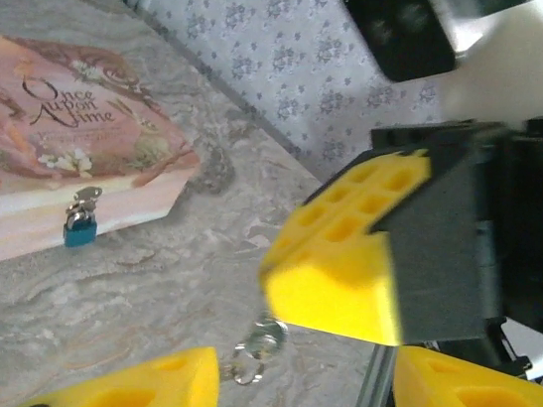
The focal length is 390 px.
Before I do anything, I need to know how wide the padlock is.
22 mm.
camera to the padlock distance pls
322 mm.
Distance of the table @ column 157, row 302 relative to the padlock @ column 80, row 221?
100 mm.
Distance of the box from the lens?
327 mm.
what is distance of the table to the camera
367 mm.
